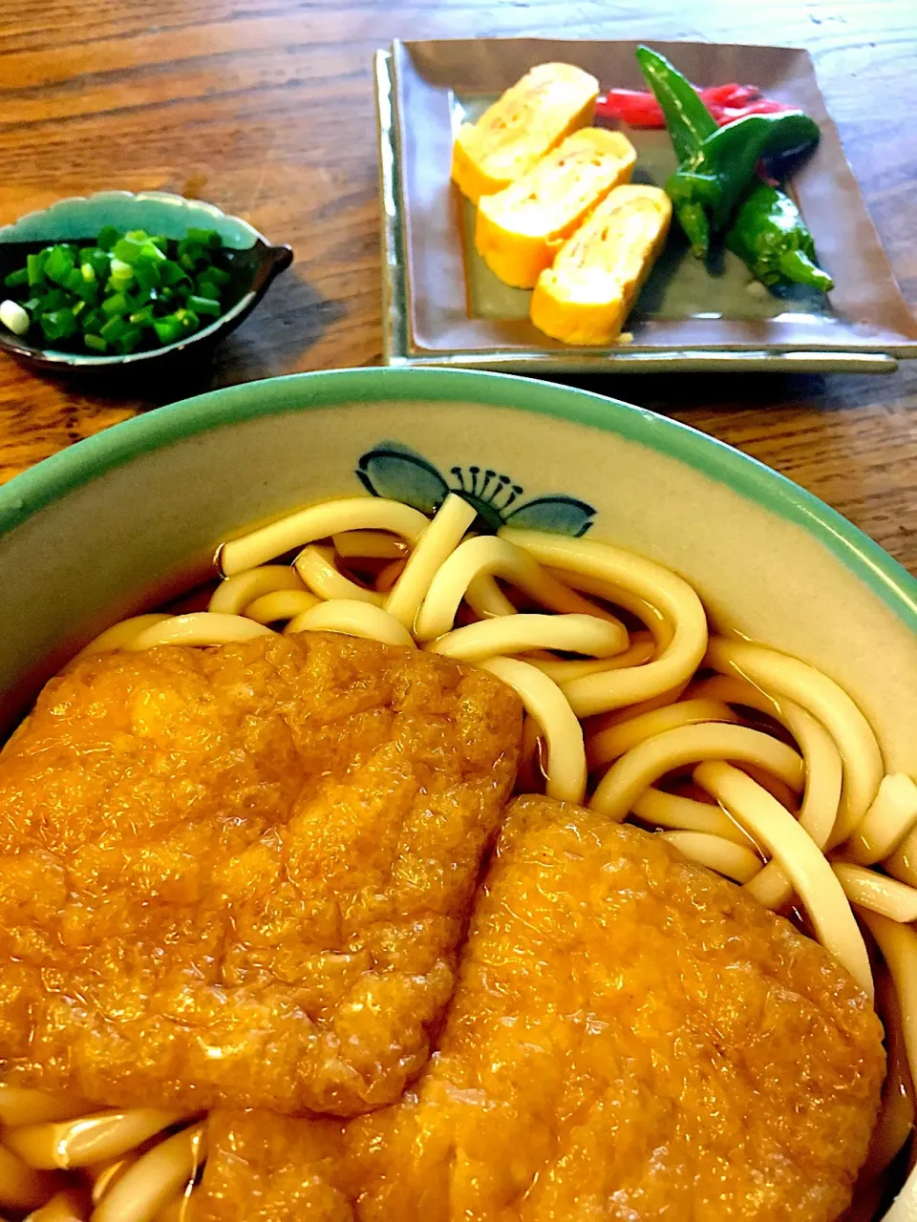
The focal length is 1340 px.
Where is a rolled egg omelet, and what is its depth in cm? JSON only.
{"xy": [603, 267], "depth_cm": 37.2}
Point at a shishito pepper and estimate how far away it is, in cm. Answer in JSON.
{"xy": [715, 149], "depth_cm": 40.0}
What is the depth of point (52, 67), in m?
0.418
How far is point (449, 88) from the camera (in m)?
0.429
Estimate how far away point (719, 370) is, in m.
0.351
